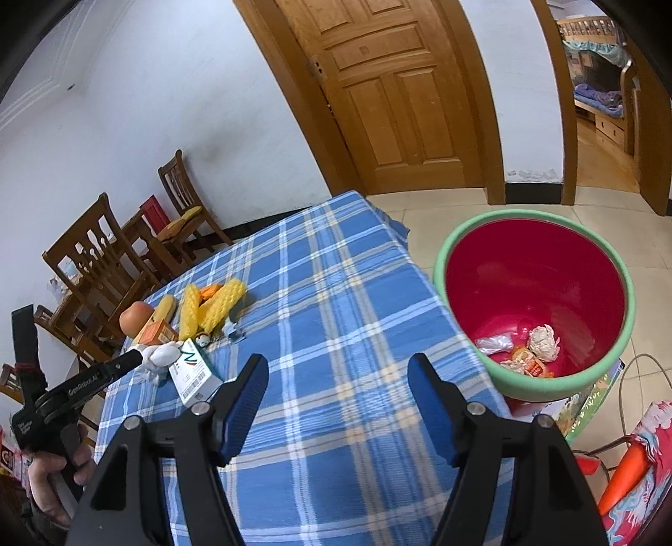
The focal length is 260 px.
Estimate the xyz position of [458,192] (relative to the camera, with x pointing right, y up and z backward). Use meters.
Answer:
(0.708, 0.578, -1.301)

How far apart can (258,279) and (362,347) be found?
0.201m

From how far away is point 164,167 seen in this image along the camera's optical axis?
1.523 m

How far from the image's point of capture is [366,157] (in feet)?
4.687

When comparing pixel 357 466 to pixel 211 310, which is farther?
pixel 211 310

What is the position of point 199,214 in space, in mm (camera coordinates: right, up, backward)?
(-996, 566, -1624)

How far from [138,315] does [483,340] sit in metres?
0.610

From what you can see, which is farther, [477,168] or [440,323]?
[477,168]

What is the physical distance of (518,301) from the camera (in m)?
0.366

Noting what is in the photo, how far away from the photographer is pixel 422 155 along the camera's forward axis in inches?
50.43

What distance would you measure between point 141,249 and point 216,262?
2249mm

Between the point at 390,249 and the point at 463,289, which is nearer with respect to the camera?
the point at 390,249

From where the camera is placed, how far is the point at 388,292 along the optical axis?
242 millimetres

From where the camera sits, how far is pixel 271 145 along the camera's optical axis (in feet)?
4.245

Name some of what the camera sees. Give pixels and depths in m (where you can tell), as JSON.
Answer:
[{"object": "white wad", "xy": [162, 354], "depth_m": 0.247}, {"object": "magazine", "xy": [588, 403]}]

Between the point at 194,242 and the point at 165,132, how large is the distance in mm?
1071

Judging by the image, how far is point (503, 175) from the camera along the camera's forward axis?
0.972 metres

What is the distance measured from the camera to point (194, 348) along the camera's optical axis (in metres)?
0.265
